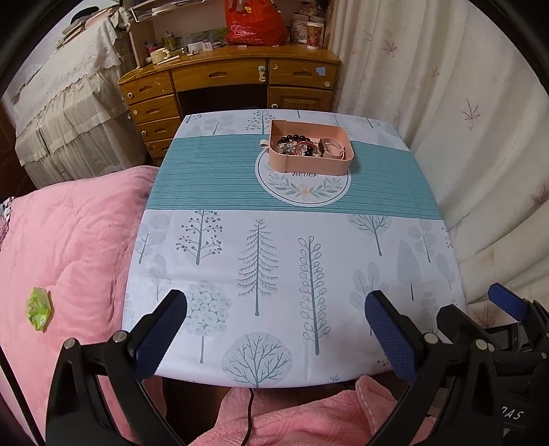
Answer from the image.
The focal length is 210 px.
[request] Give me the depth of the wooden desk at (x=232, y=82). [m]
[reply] The range from the camera to the wooden desk at (x=232, y=82) is 0.846 m.
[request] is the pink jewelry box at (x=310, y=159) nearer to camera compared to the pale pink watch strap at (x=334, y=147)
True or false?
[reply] True
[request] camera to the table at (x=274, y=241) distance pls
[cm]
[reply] Seen from the camera, the table at (x=274, y=241) lies at a depth of 35.0 cm.
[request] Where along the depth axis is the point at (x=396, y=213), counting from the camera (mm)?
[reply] The range from the camera to the point at (x=396, y=213) is 382 mm.
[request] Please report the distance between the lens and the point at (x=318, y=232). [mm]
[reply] The distance between the lens and the point at (x=318, y=232) is 358 mm.
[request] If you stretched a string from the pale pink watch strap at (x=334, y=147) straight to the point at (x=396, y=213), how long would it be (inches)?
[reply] Measured point to point, the pale pink watch strap at (x=334, y=147) and the point at (x=396, y=213) are 8.4 in apart.
